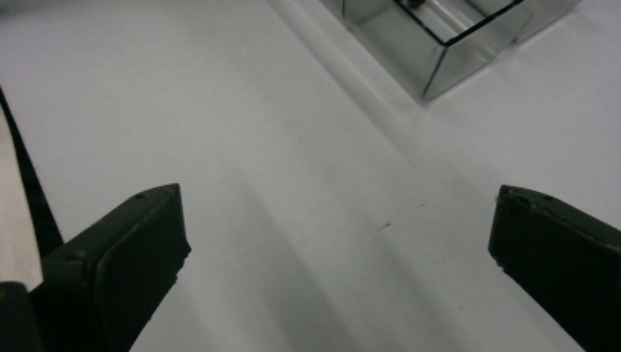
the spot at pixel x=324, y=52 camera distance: 17.4 cm
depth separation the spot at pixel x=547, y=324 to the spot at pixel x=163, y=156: 3.3 cm
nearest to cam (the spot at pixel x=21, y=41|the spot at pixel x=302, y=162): the spot at pixel x=302, y=162
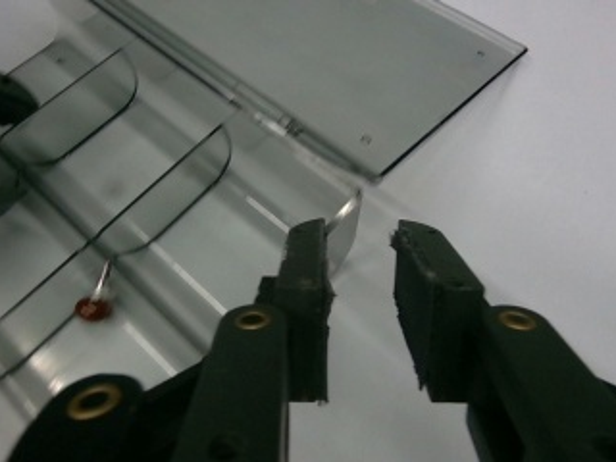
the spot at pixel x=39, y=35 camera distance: 21.3 cm
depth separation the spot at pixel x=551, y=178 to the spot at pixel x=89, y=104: 2.6 cm
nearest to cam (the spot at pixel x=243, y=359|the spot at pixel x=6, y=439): the spot at pixel x=243, y=359
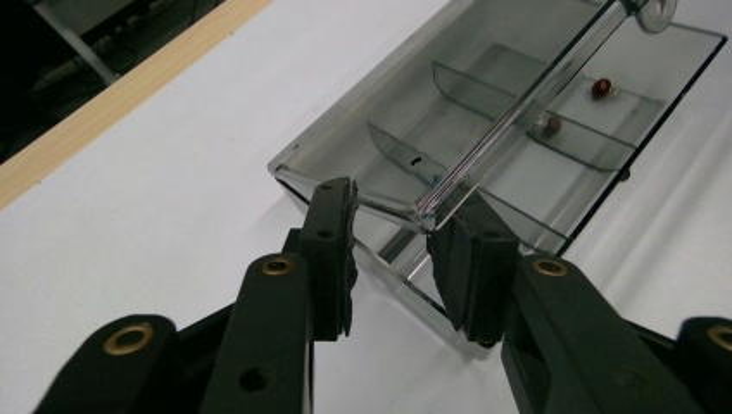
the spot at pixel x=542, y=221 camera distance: 18.8 cm
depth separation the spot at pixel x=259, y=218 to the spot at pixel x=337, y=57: 6.4 cm
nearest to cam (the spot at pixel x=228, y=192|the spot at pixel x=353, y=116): the spot at pixel x=353, y=116
